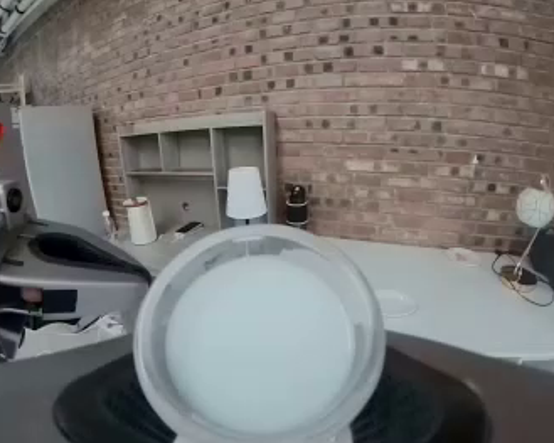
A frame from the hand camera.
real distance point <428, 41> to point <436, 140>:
397 millimeters
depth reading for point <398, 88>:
887 millimeters
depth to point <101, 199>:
1538 millimeters
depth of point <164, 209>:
1458 millimeters
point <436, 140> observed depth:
908 millimeters
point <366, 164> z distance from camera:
1037 millimeters
